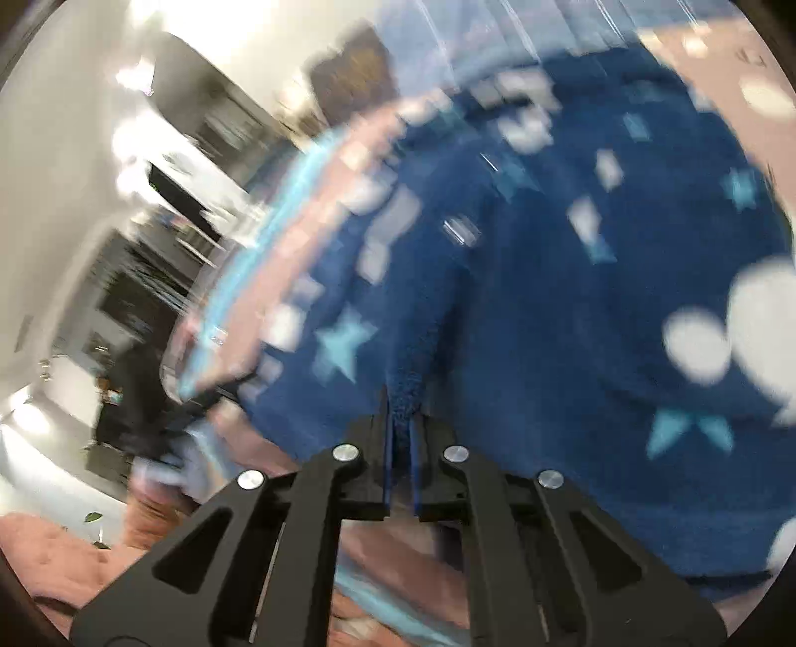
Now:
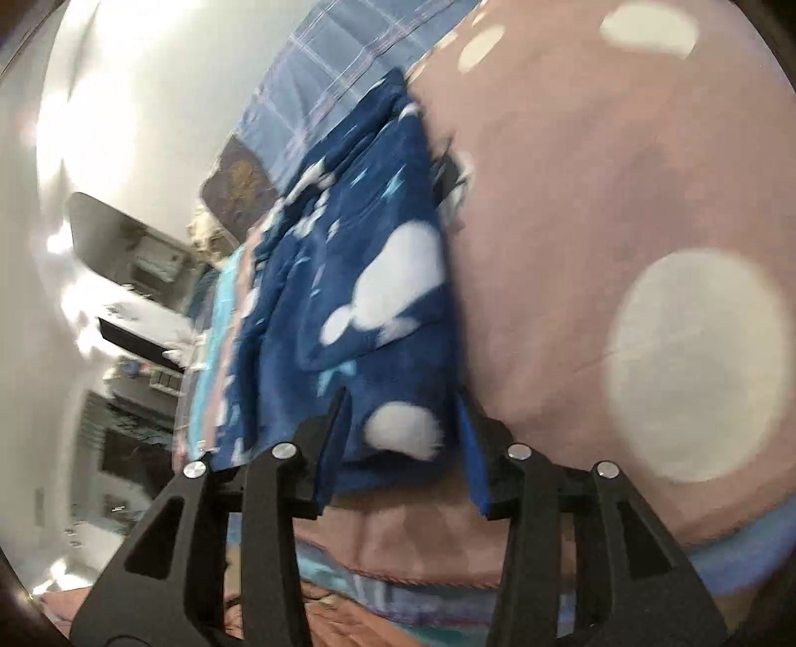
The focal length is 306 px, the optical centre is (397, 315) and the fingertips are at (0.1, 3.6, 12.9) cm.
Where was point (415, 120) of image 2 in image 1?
[719, 120]
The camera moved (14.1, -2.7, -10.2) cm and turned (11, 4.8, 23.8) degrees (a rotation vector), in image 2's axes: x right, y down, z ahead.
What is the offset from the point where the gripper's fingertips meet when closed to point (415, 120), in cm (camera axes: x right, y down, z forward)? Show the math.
In image 1: (719, 120)
Lens distortion: too large to triangulate
Depth by eye ≈ 26.3 cm
Right of the camera ≈ 1.8 cm
Down from the camera ≈ -19.7 cm
Offset = (right, down, depth) - fingertips = (1.8, -19.7, 26.3) - (0.1, 3.6, 12.9) = (1.7, -23.3, 13.4) cm
Between the fingers? no
